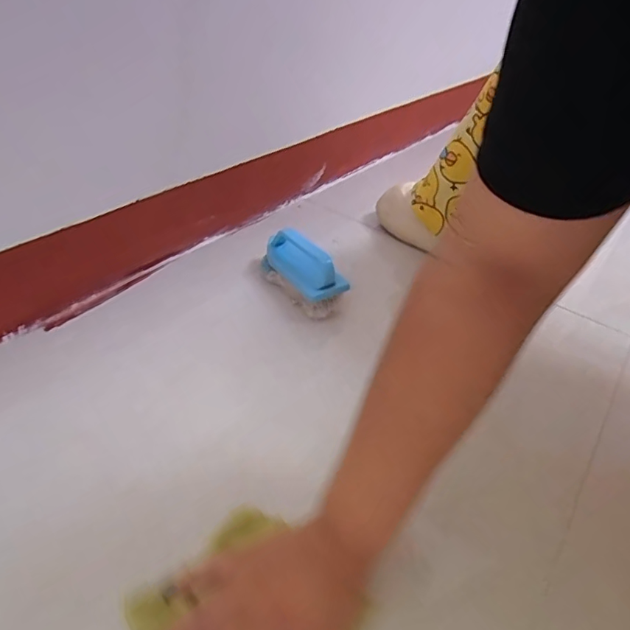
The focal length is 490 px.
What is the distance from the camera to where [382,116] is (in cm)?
94.1

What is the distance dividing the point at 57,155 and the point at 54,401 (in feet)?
0.895

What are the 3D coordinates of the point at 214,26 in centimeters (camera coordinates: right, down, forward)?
(-10.4, -30.1, 51.3)

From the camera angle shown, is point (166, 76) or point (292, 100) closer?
point (166, 76)

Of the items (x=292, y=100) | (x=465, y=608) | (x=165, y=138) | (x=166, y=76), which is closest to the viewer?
(x=465, y=608)

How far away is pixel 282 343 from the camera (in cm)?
56.0

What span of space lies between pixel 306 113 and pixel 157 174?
0.265 m

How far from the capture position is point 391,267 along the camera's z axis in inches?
29.02

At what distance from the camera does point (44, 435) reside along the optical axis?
1.451ft

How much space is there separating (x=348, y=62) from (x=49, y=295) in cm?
54.1

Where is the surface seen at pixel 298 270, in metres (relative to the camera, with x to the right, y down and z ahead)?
(-0.021, -0.054, 0.600)

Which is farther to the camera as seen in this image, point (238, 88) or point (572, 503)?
point (238, 88)

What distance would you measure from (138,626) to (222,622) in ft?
0.194

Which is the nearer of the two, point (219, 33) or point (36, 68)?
point (36, 68)

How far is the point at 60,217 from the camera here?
0.627 m

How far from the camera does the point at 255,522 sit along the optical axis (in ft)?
1.227

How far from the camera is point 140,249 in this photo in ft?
2.016

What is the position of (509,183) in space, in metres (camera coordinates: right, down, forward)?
(0.119, -0.080, 0.301)

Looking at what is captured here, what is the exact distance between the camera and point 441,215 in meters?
0.650

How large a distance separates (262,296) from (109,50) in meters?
0.302

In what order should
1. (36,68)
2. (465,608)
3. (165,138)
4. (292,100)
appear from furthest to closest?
(292,100) → (165,138) → (36,68) → (465,608)

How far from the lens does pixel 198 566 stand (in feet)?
1.134

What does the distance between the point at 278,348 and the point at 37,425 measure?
24.3 centimetres
